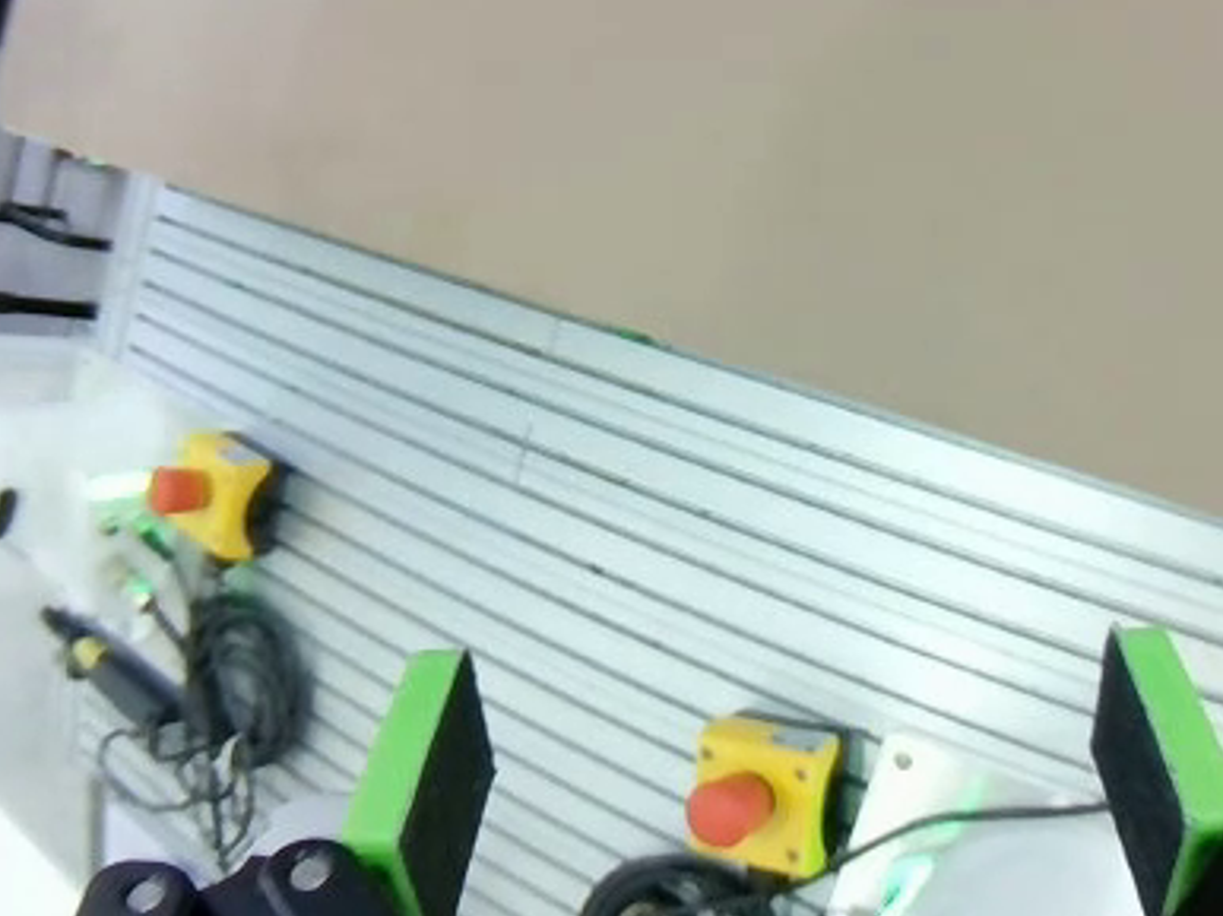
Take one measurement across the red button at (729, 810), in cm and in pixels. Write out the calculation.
True size ≈ 4.9 cm
Edges: (687, 825), (775, 795)
Size in pixels = √((775 - 687)² + (825 - 795)²) = 93 px
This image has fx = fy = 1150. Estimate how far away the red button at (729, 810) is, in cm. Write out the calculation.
Distance from the camera = focal length · true size / size in pixels = 1150 · 4.9 / 93 = 60.6 cm
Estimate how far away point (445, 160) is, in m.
0.614
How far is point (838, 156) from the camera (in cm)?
51.7
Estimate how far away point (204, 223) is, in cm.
91.0
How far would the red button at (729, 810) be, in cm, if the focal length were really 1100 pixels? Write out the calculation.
Distance from the camera = focal length · true size / size in pixels = 1100 · 4.9 / 93 = 58.0 cm
